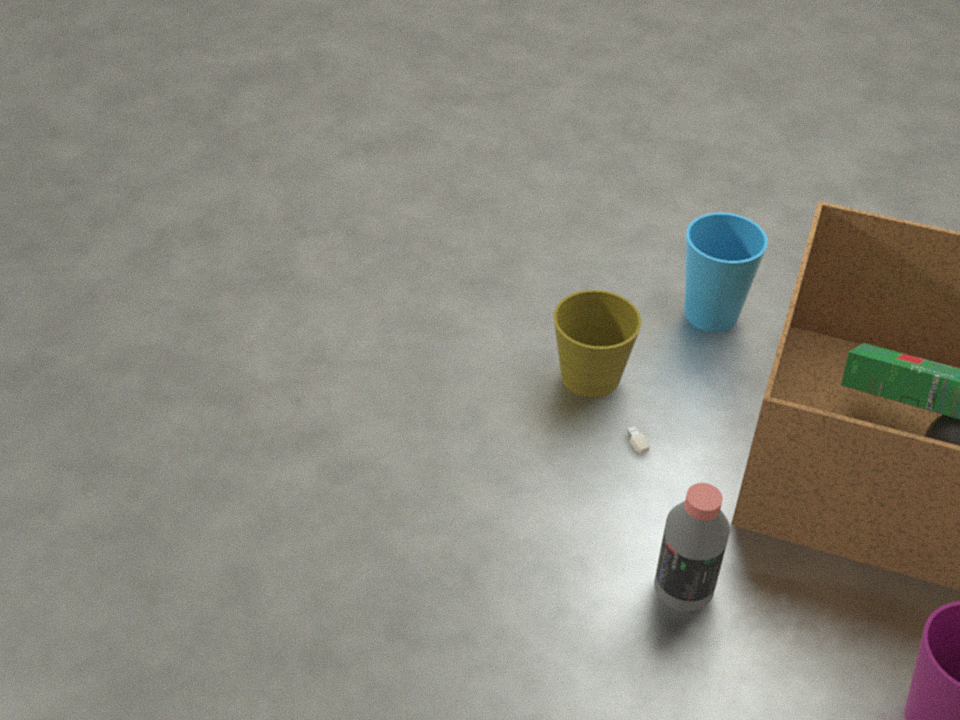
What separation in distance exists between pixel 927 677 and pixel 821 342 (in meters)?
0.473

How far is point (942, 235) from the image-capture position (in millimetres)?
1217

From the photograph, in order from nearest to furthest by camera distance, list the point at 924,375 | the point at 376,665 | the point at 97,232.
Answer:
the point at 376,665 < the point at 924,375 < the point at 97,232

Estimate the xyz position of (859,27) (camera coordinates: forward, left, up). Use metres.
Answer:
(1.847, -0.570, 0.500)

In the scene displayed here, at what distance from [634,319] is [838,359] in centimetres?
24.1

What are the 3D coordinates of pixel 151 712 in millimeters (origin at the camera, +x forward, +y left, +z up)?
(1007, 269, -289)

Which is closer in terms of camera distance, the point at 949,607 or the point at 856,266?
the point at 949,607

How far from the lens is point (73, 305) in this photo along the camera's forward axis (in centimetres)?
136.3

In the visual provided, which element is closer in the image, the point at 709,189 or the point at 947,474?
the point at 947,474

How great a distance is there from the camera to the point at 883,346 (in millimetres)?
1331

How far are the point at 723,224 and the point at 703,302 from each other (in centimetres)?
8.9

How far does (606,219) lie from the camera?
1.495 m

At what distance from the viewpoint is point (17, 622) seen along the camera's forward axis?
1066mm

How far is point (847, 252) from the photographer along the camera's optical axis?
1.268m

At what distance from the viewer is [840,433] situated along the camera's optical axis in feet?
3.401

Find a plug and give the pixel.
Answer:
(638, 440)

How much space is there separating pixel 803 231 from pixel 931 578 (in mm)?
514

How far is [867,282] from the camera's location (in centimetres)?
128.4
